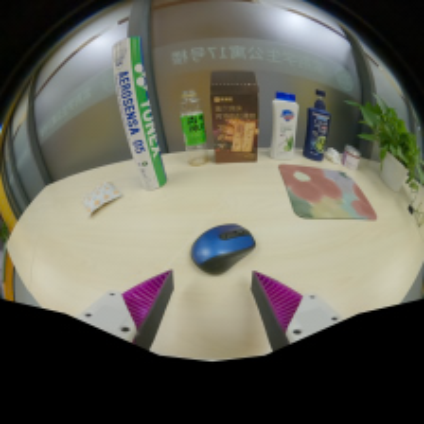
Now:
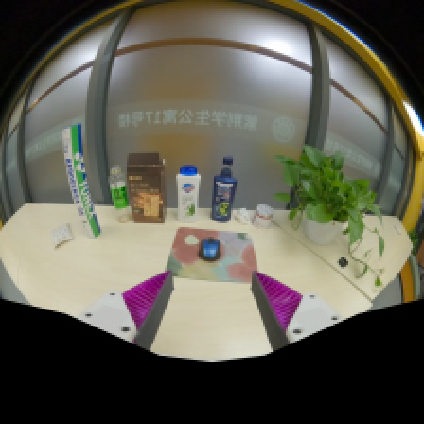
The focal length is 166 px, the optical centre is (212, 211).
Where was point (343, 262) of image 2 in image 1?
[410, 209]
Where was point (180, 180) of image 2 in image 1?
[278, 106]
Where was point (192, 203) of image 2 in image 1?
[291, 135]
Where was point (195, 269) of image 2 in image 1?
[326, 207]
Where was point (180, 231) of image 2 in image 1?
[284, 168]
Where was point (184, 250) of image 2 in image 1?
[301, 187]
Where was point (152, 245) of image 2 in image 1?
[257, 184]
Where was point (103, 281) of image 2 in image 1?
hidden
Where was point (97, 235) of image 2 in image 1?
[162, 184]
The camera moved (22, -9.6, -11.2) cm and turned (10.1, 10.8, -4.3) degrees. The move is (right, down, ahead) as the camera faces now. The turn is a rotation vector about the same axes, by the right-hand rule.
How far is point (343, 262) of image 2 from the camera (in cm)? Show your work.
Same point in image 1: (410, 209)
Lens distortion: too large to triangulate
Estimated depth: about 45.2 cm
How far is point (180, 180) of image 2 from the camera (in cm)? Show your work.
Same point in image 1: (278, 106)
Lens distortion: too large to triangulate
Estimated depth: about 51.7 cm
